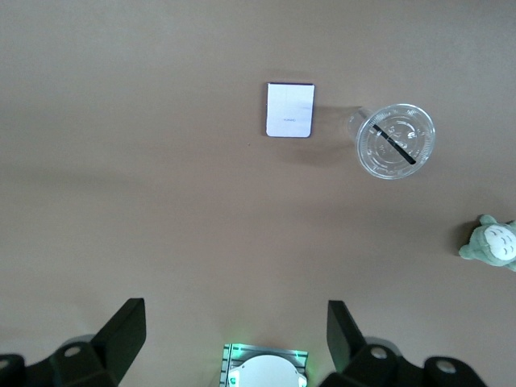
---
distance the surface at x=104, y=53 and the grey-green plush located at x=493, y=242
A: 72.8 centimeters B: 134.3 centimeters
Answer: A
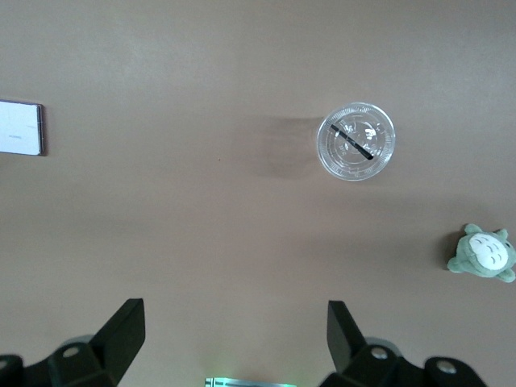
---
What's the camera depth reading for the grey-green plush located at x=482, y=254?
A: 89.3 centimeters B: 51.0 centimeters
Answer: B
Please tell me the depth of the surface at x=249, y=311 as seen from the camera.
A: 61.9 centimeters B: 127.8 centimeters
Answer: A
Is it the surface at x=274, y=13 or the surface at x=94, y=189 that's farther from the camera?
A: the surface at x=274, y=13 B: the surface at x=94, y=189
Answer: B
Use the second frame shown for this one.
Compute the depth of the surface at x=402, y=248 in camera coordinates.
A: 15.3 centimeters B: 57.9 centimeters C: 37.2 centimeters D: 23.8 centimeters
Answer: B
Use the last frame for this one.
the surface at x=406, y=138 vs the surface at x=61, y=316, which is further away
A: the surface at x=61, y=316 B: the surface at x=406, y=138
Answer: A
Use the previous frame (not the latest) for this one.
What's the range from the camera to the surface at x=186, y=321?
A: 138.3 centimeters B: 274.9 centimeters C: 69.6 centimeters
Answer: C
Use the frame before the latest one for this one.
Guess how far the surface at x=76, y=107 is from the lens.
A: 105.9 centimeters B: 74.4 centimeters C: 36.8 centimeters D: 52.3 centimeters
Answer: D
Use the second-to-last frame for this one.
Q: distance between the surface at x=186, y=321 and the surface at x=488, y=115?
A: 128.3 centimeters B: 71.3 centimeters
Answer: B
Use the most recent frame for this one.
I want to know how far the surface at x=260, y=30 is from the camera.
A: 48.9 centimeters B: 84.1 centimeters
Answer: A
